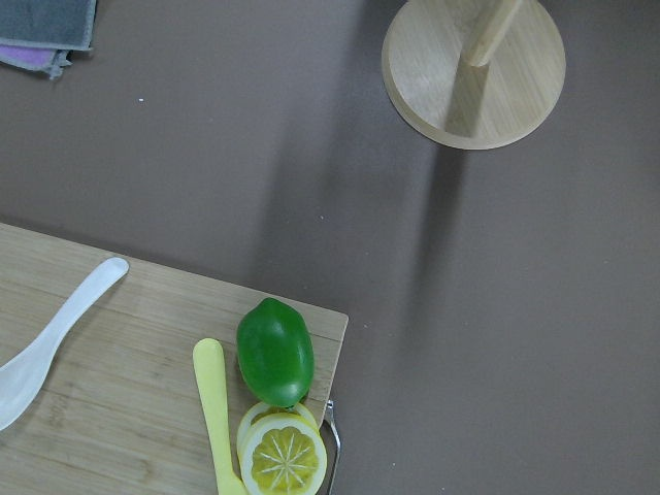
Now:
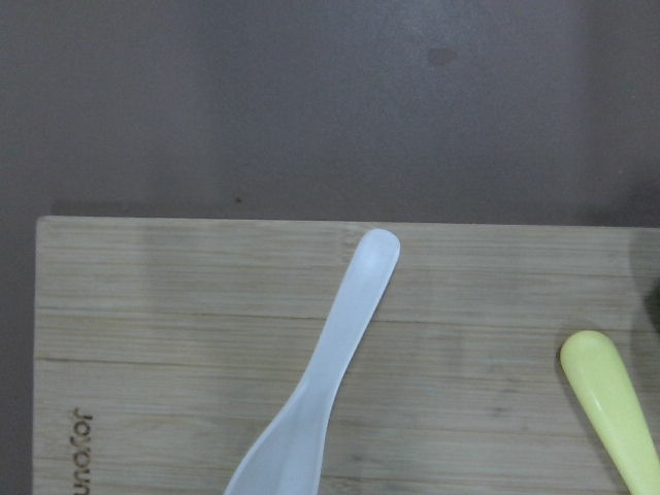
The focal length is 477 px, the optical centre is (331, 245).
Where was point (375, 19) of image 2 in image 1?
[164, 148]
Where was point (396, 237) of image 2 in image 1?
[127, 264]
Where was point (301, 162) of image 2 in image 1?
[101, 214]
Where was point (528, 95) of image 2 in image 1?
[232, 208]
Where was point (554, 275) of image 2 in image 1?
[206, 306]
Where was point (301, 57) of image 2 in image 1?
[118, 158]
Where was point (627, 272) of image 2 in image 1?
[245, 313]
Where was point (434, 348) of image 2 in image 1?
[132, 331]
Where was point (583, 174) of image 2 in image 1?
[249, 257]
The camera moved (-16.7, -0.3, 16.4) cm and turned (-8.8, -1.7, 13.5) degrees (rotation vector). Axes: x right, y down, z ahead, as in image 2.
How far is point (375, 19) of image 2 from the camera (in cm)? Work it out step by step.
Same point in image 1: (164, 148)
Lens distortion: small
Without the rotation = (164, 148) rotated by (8.8, 1.7, -13.5) degrees = (147, 113)
Parallax in x = 147 - 375 = -228 px
Pixels from centre = 147 - 331 = -184 px
Depth = (focal length × move right - pixels from centre × move ahead) / parallax = (477 × (-16.7) - (-184) × 16.4) / (-228) = (-7965.9 - (-3017.6)) / (-228) = -4948.3 / (-228) = 21.7 cm
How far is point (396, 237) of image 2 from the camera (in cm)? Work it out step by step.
Same point in image 1: (127, 264)
Lens distortion: small
Without the rotation = (127, 264) rotated by (8.8, 1.7, -13.5) degrees = (145, 236)
Parallax in x = 145 - 396 = -251 px
Pixels from centre = 145 - 331 = -186 px
Depth = (focal length × move right - pixels from centre × move ahead) / parallax = (477 × (-16.7) - (-186) × 16.4) / (-251) = (-7965.9 - (-3050.4)) / (-251) = -4915.5 / (-251) = 19.6 cm
